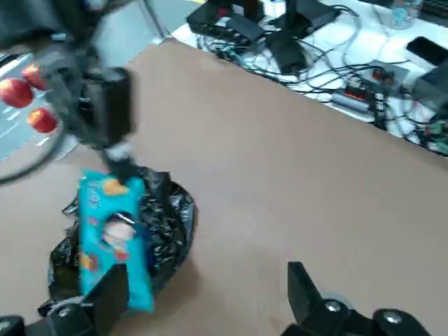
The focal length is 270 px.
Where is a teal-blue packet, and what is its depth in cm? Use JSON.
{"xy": [110, 238], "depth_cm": 40.5}
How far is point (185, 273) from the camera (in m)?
0.569
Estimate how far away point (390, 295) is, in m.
0.461
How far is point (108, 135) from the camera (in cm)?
28.9
